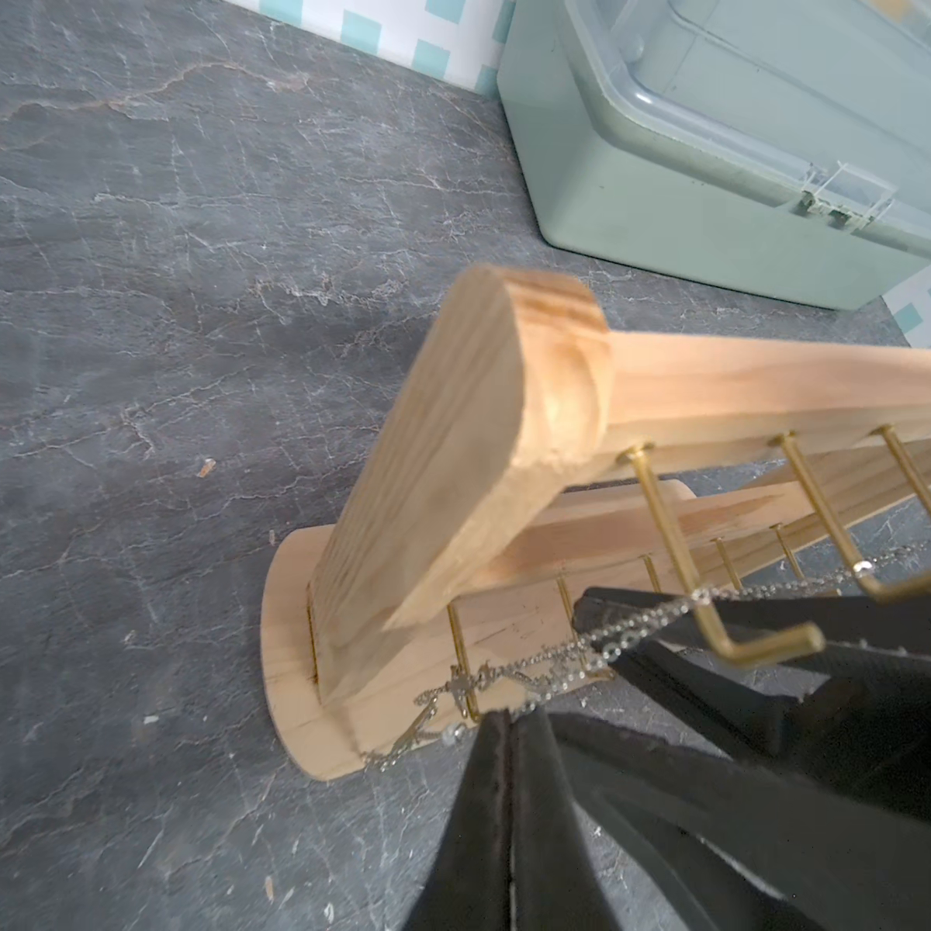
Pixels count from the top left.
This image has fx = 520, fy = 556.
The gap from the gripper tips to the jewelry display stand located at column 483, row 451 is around 0.060 meters.
